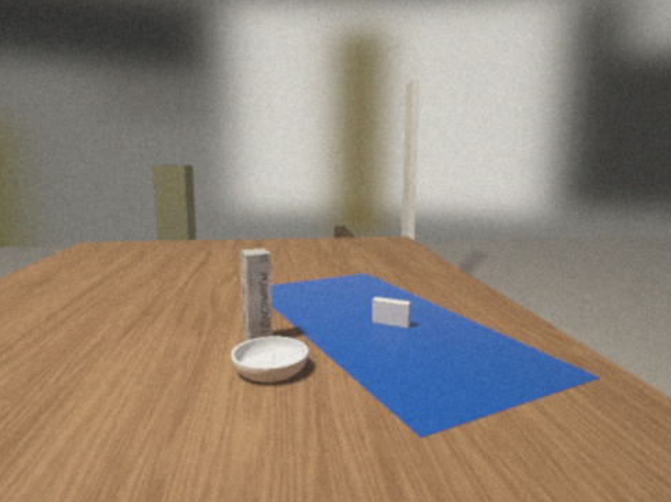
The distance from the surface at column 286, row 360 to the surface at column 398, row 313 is 18.0 centimetres.
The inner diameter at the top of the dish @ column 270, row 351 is 7.6 centimetres.
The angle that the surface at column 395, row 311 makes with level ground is 90°.
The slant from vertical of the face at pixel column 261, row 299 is 0°.
